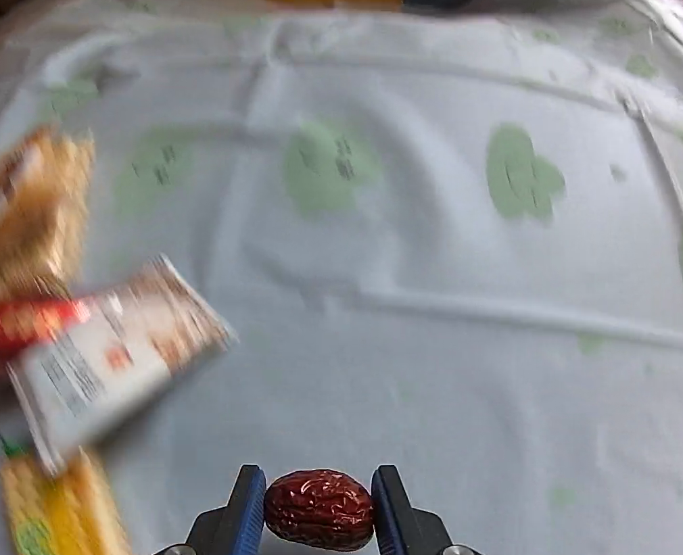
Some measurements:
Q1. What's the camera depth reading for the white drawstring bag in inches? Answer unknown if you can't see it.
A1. unknown

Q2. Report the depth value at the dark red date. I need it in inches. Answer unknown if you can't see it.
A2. 3.8 inches

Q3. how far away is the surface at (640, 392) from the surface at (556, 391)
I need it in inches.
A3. 1.8 inches

